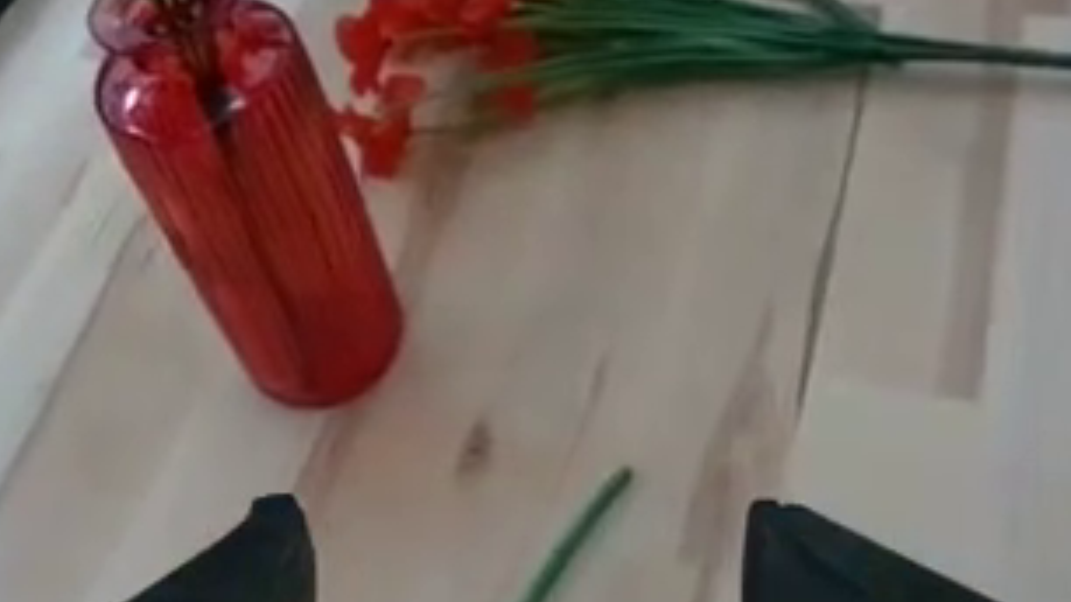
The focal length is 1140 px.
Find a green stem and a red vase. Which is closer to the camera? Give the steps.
Green stem: pixel (572, 544), depth ≈ 29.7 cm
Red vase: pixel (229, 148), depth ≈ 26.9 cm
Comparison: 26.9 < 29.7
Closer to the camera: red vase
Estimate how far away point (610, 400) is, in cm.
32.1
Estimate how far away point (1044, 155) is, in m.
0.337
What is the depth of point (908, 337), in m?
0.313
